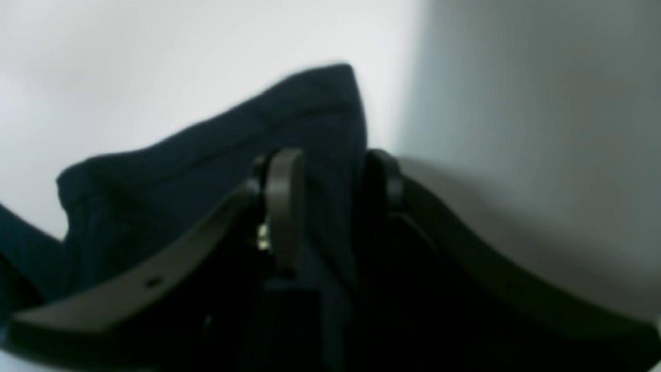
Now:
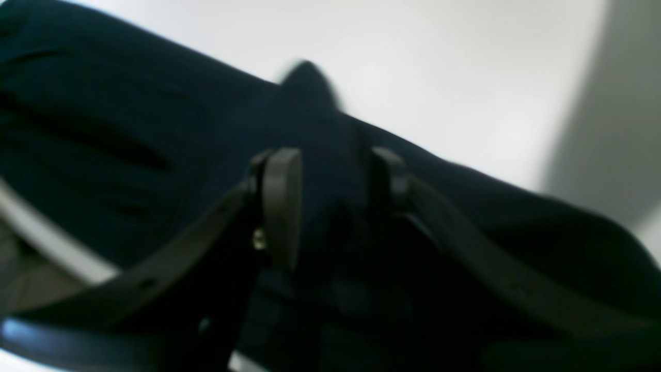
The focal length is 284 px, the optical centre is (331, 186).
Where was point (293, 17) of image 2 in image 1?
[60, 138]
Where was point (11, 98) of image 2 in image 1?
out of view
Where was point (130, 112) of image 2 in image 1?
out of view
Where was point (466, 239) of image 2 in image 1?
on the gripper
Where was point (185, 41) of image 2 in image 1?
out of view
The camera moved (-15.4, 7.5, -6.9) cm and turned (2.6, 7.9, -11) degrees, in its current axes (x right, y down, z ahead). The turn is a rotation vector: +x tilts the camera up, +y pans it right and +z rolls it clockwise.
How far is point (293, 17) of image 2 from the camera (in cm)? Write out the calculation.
Same point in image 1: (60, 138)
Lens distortion: small
With the camera's turn undone = (60, 138) rotated by (-2.6, -7.9, 11) degrees = (-6, 82)
Shift in x = -6 − 293 = -299 px
Pixels from centre = -6 − 331 = -337 px
Depth = (focal length × move right − pixels from centre × move ahead) ÷ shift = (284 × (-15.4) − (-337) × (-6.9)) ÷ (-299) = (-4373.6 − 2325.3) ÷ (-299) = -6698.9 ÷ (-299) = 22.4 cm
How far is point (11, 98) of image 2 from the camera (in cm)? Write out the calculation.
Same point in image 1: out of view, so can't triangulate
Depth by eye ≈ 22.2 cm
